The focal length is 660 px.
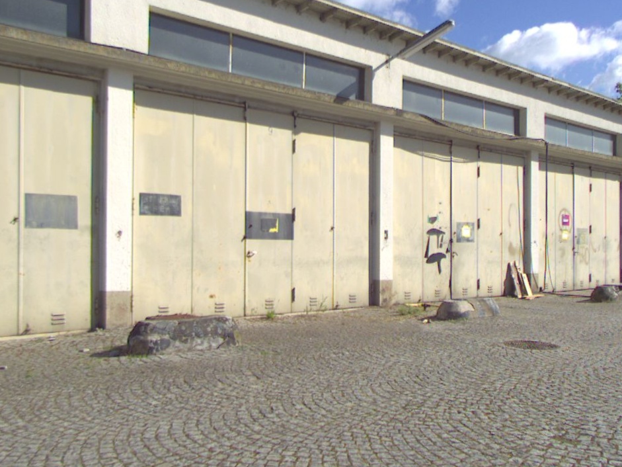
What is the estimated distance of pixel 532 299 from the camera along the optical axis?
15795 millimetres

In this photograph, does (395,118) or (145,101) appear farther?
(395,118)

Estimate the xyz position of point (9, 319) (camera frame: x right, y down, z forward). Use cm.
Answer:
(-407, 111, 870)

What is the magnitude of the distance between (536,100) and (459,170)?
380 centimetres

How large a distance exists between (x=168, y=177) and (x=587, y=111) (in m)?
14.2

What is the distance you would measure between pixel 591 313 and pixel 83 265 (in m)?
9.42

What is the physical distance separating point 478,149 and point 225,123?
747 centimetres

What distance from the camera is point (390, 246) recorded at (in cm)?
1374

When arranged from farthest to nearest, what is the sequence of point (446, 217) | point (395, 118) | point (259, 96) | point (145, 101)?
point (446, 217)
point (395, 118)
point (259, 96)
point (145, 101)

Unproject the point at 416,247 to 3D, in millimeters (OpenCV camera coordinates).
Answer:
(2288, 293, 14491)

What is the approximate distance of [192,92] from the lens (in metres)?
10.6

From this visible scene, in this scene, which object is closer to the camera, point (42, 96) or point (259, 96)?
point (42, 96)

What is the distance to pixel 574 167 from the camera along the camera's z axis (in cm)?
1943

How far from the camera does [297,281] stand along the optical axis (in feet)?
40.0

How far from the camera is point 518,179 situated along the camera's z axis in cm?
1734

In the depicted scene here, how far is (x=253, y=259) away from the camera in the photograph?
1153cm

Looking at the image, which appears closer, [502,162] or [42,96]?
[42,96]

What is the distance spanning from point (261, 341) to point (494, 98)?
10.6 meters

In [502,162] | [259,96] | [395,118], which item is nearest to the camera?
[259,96]

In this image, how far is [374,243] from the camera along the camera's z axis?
1364 cm

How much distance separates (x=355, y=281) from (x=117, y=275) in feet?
17.2

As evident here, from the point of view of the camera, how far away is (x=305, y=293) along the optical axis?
483 inches

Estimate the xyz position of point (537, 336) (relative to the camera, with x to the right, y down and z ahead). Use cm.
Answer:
(326, 143, 961)
